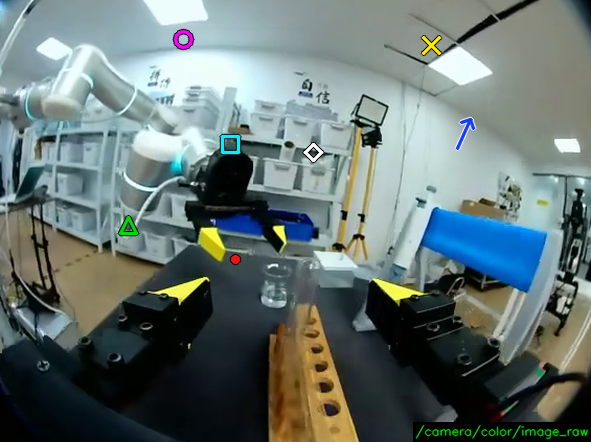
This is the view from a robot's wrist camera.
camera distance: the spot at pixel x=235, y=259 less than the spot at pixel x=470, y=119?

Yes

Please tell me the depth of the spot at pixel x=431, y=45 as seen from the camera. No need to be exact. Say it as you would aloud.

One hundred thirty-three centimetres

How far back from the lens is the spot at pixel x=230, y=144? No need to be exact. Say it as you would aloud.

One hundred ninety-three centimetres

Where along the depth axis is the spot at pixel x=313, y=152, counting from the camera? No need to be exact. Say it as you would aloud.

Two hundred centimetres

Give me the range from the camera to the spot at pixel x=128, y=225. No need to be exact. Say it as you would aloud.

Two hundred six centimetres

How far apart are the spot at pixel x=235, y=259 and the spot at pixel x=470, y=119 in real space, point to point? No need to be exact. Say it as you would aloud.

Three hundred eighty-nine centimetres

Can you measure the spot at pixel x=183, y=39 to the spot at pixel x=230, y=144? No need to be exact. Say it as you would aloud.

One hundred sixty-six centimetres

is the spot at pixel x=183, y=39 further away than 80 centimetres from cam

Yes

